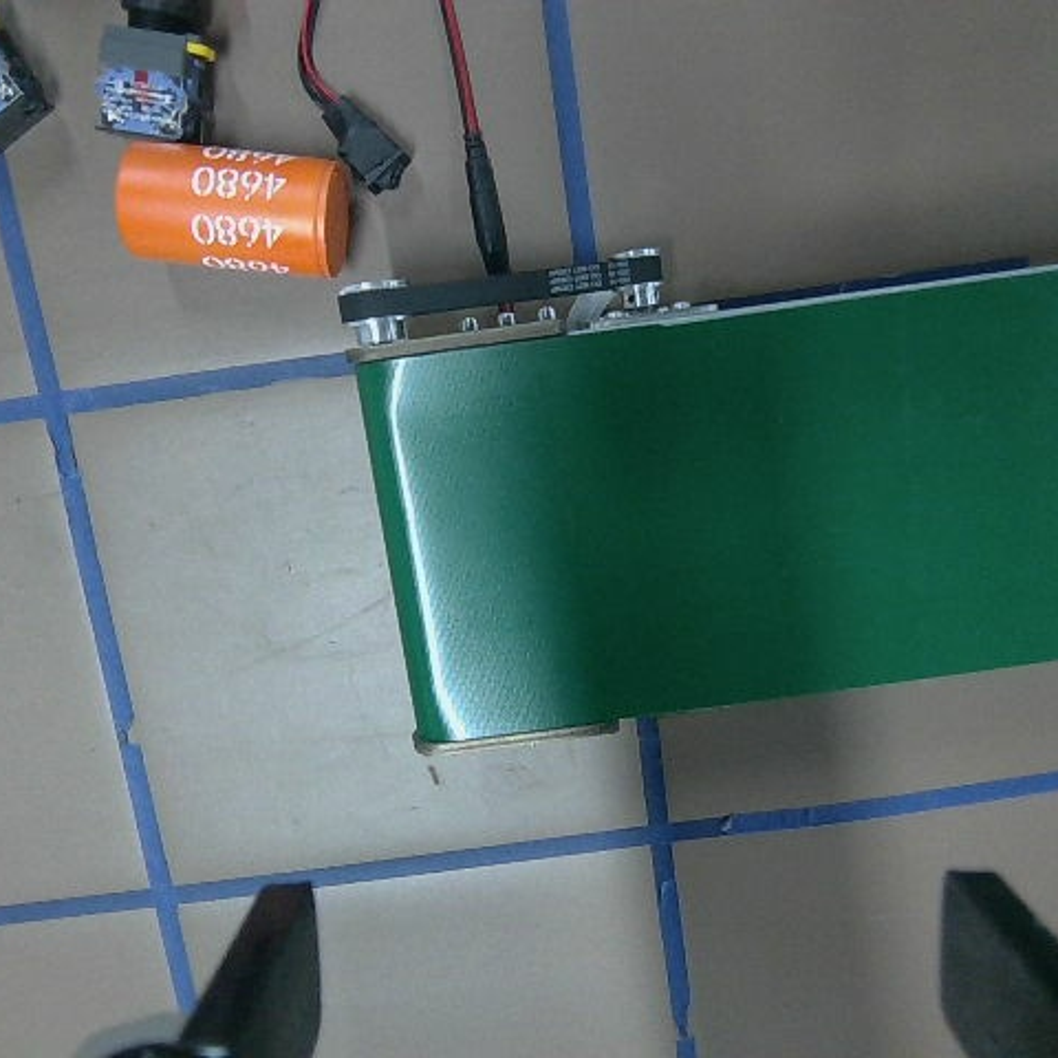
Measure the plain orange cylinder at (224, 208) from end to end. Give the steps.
Physical span: about 8.8 cm
Edge pixels: (115, 198), (350, 220)
Span in the image = sqrt((350 - 115)^2 + (220 - 198)^2) = 236 px
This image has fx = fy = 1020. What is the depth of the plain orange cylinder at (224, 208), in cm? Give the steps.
Depth = focal length * physical span / span in the image = 1020 * 8.8 / 236 = 38.0 cm
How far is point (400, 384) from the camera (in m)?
0.372
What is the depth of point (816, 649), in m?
0.392
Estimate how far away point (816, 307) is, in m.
0.367
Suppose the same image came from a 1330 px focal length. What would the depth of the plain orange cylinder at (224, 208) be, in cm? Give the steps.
Depth = focal length * physical span / span in the image = 1330 * 8.8 / 236 = 49.6 cm
